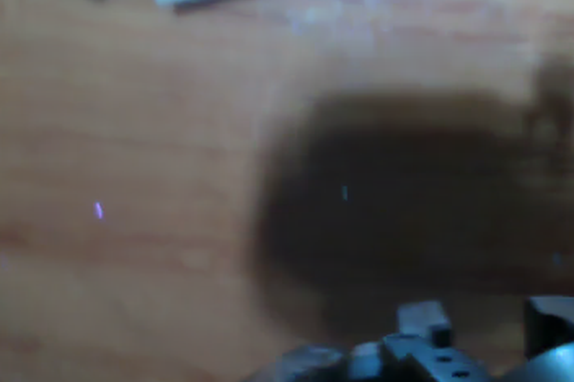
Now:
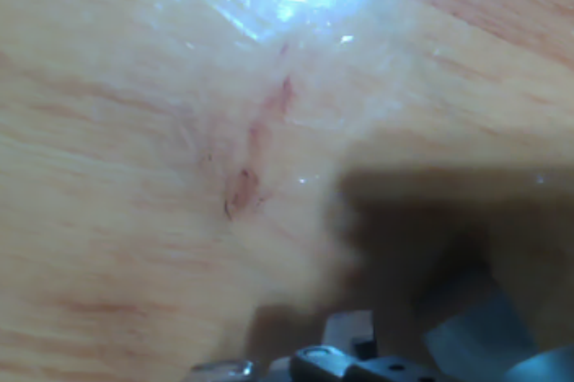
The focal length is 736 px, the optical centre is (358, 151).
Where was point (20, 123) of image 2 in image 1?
[548, 46]
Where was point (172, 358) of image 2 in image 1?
out of view
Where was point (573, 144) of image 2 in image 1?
out of view
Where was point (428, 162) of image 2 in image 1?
out of view
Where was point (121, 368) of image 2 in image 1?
out of view
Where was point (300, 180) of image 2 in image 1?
out of view
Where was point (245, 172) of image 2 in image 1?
out of view
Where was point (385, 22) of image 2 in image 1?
out of view
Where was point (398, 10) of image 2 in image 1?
out of view
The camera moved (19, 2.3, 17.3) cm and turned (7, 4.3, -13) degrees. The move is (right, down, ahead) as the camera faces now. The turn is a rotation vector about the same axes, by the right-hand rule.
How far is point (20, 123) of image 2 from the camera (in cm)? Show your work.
Match in image 1: (548, 46)
Lens distortion: small
Corrected for the turn = (548, 46) rotated by (-7, -4.3, 13) degrees = (498, 175)
Shift in x = 498 − 20 = 478 px
Pixels from centre = 498 − 358 = 140 px
Depth = (focal length × move right − pixels from centre × move ahead) ÷ shift = (736 × 19 − 140 × 17.3) ÷ 478 = (13984 − 2422) ÷ 478 = 11562 ÷ 478 = 24.2 cm
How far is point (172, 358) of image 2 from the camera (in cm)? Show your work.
Match in image 1: out of view, so can't triangulate
Depth ≈ 25.4 cm
